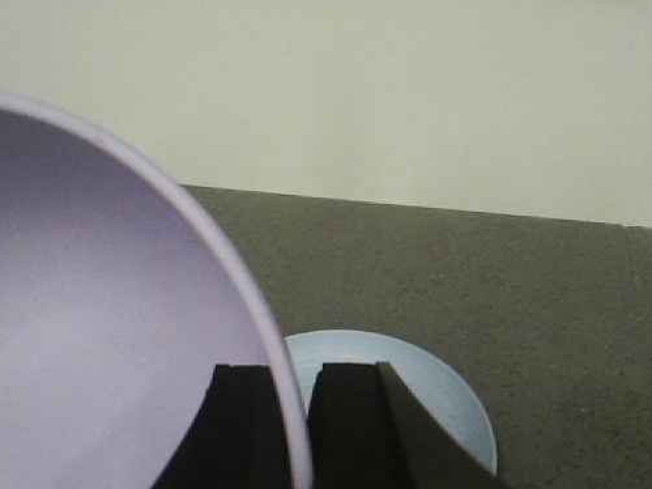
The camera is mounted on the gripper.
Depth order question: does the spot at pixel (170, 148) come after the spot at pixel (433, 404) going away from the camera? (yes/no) yes
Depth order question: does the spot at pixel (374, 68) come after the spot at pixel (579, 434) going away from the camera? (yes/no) yes
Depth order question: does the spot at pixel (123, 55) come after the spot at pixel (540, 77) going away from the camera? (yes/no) yes
